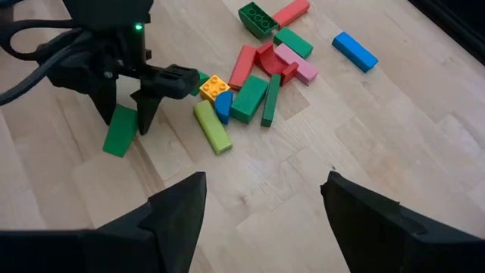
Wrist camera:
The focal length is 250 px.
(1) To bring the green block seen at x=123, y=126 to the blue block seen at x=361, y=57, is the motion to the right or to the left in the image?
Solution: Right
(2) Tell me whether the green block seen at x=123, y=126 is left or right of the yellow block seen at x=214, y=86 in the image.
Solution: Left
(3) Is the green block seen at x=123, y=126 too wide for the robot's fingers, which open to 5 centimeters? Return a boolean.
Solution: False
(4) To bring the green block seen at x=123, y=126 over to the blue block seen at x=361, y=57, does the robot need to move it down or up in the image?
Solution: Up
